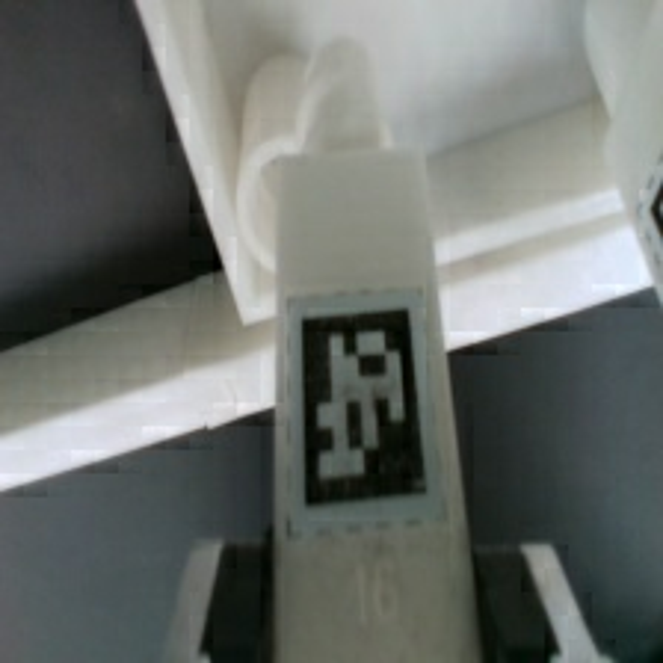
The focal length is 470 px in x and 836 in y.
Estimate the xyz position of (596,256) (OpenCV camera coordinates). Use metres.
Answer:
(0.089, -0.014, 0.161)

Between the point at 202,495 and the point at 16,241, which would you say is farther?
the point at 202,495

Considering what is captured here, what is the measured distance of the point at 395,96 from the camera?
165 millimetres

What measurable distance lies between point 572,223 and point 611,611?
28.9 cm

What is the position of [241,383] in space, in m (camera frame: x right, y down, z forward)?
(-0.038, 0.013, 0.187)

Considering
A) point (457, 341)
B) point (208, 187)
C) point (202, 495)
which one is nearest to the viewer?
point (208, 187)

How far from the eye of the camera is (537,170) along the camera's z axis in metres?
0.164

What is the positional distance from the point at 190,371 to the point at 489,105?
12.6 centimetres

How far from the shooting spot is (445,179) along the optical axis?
175mm

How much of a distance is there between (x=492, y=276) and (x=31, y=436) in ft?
0.628

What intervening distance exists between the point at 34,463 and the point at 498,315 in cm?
19.9

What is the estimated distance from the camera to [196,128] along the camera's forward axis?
13.8 cm

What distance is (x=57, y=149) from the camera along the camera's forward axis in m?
0.173

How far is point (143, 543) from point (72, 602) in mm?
82

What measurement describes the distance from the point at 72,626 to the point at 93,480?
12.9cm

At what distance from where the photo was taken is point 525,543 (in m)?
0.315

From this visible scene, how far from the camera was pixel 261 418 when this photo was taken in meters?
0.248

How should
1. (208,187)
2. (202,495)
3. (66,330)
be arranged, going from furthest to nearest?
(202,495)
(66,330)
(208,187)

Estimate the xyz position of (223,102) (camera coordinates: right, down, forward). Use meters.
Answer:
(-0.037, -0.042, 0.154)

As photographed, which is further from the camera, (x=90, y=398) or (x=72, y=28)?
(x=90, y=398)

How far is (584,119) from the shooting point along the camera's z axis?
0.546 ft

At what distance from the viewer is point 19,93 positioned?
16.2cm
